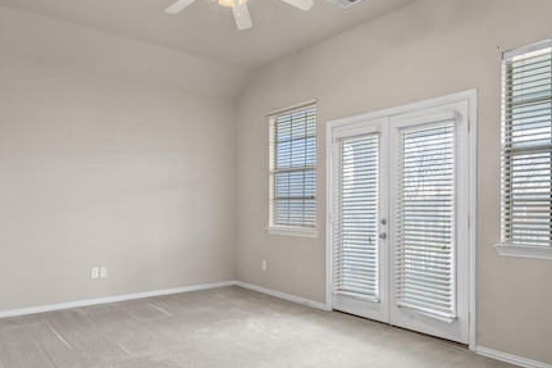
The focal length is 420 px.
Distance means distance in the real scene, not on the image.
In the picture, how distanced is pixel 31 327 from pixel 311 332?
2806 millimetres

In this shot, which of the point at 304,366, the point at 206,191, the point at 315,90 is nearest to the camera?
the point at 304,366

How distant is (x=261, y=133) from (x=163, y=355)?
3481 millimetres

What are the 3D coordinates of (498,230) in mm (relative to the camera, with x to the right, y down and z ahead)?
(1825, 379, 3377)

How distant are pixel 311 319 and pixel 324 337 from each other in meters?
0.60

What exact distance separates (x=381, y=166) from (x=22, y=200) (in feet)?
13.2

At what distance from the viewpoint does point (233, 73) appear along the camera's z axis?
607 centimetres

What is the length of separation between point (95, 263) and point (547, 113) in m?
5.00

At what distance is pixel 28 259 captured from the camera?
4.74 meters

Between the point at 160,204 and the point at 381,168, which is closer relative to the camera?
the point at 381,168

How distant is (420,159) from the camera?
3.99 meters

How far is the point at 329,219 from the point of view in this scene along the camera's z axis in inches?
194

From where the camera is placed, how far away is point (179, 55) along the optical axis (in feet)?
17.9

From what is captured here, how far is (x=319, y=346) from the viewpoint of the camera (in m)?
3.64

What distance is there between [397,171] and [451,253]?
96cm

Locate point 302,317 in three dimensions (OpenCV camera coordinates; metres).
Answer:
(0.30, 1.48, 4.58)

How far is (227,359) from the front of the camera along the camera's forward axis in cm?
333

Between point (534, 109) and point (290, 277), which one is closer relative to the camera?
point (534, 109)

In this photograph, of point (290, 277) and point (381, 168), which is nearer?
point (381, 168)

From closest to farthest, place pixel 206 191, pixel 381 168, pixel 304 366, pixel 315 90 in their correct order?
pixel 304 366 → pixel 381 168 → pixel 315 90 → pixel 206 191

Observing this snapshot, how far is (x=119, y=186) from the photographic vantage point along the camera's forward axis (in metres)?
5.43

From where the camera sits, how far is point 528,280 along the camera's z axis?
3192 mm

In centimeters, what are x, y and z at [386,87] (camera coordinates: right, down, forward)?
(114, -99, 433)
